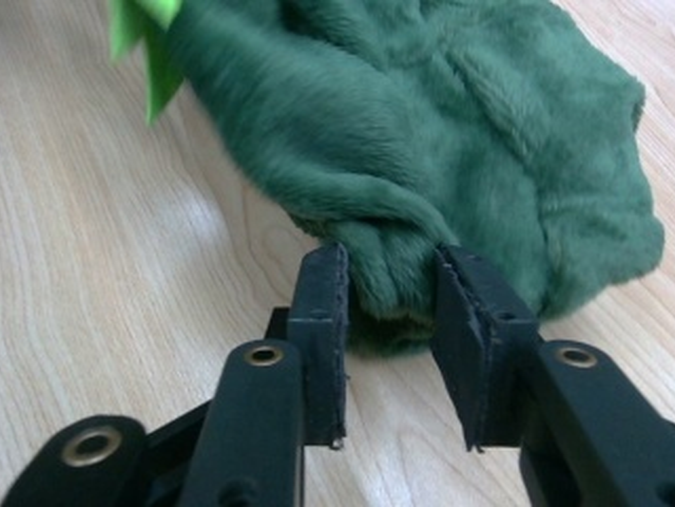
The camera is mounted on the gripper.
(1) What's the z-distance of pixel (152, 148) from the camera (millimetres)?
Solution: 167
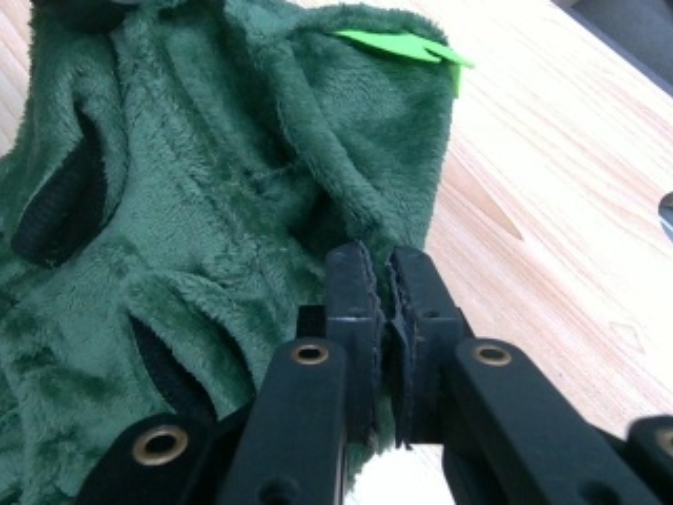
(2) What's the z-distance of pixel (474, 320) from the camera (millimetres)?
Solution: 230
